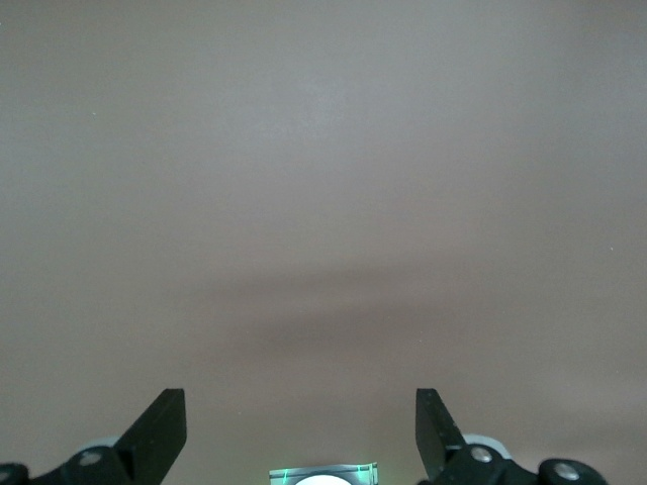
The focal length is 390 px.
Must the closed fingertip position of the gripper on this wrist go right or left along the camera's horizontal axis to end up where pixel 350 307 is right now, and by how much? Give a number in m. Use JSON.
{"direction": "right", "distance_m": 0.049}

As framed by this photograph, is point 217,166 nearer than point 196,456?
Yes

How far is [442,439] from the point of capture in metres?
0.11

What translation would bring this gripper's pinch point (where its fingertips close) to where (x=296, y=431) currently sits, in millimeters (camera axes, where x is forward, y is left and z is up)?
(526, 43, -265)

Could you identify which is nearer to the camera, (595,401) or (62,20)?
(62,20)

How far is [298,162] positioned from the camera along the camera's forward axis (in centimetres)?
60.2

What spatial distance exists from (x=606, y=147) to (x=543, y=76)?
0.491 feet

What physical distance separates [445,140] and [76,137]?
0.56 meters

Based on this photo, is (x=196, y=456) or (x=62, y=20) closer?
(x=62, y=20)

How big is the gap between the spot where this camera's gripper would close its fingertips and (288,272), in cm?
47.4

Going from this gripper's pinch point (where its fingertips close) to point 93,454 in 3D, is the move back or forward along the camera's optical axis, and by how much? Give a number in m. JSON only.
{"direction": "back", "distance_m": 0.060}

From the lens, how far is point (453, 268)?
0.64 meters

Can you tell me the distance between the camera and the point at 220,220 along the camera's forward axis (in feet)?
2.03

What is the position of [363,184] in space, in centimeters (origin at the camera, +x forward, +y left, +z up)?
(61.0, -5.7, 9.7)

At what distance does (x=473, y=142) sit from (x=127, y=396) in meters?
0.71

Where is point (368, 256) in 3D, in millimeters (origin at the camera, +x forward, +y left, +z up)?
(632, -67, -15)

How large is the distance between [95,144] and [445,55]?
21.42 inches

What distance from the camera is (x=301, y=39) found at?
56.9 cm

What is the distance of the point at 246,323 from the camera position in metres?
0.65

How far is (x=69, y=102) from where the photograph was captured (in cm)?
58.2

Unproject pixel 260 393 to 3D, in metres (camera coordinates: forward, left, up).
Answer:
(0.676, 0.115, -0.254)

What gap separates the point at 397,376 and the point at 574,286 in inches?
13.01

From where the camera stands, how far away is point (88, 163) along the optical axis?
59.9 cm

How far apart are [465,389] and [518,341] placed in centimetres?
12.3

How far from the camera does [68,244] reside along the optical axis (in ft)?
2.04
